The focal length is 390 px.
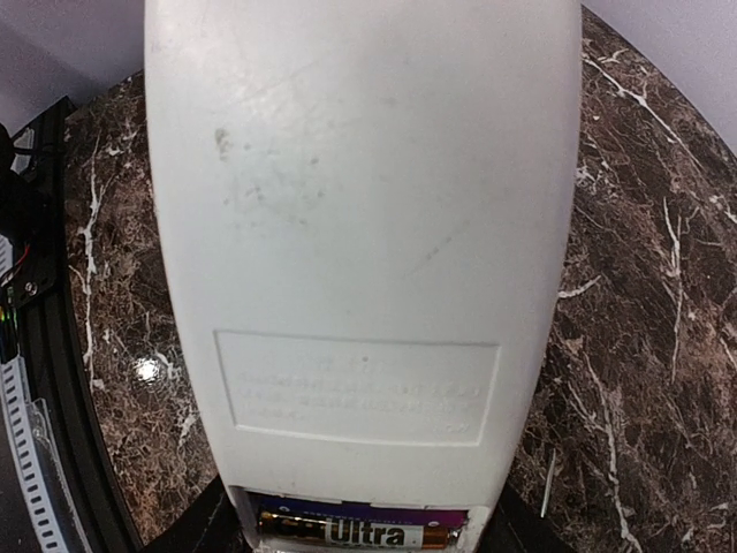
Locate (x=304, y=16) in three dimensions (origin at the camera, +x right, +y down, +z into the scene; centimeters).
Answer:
(-0.6, -3.1, 3.9)

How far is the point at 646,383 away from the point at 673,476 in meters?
0.081

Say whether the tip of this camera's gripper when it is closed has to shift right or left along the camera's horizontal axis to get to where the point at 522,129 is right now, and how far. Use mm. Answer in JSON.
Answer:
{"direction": "right", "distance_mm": 19}

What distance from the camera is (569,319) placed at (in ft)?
0.856

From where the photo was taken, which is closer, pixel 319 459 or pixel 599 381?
pixel 319 459

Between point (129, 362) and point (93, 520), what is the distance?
142 millimetres

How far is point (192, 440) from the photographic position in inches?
9.94

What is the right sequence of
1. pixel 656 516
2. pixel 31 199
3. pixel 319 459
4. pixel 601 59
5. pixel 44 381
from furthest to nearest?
pixel 601 59 → pixel 31 199 → pixel 44 381 → pixel 656 516 → pixel 319 459

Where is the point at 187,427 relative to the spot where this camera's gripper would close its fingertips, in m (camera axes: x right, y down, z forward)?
(-0.125, 0.058, 0.163)

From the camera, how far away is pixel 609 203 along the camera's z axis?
11.44 inches

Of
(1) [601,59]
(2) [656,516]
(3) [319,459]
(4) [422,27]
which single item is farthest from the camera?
(1) [601,59]

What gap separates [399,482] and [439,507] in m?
0.012

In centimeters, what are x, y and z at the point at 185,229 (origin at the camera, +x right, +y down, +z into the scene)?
(-2.3, -0.6, 4.9)

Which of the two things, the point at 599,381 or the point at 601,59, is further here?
the point at 601,59

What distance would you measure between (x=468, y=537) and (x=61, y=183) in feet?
1.601

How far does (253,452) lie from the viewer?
0.202 feet

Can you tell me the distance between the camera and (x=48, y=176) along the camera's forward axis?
349mm

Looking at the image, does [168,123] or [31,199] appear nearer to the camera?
[168,123]

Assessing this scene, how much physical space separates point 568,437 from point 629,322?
0.336 feet

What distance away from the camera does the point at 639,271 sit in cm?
26.8

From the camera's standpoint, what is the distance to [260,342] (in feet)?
0.177

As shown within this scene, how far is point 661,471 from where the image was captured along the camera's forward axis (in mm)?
212

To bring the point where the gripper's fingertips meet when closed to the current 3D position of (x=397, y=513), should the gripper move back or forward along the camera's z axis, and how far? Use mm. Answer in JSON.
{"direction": "back", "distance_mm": 24}

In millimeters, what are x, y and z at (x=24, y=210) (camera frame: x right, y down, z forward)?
(-334, -67, 294)

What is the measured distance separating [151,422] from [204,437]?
0.048 meters

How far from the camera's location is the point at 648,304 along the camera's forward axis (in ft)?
0.845

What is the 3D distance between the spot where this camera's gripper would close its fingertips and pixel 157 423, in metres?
0.231
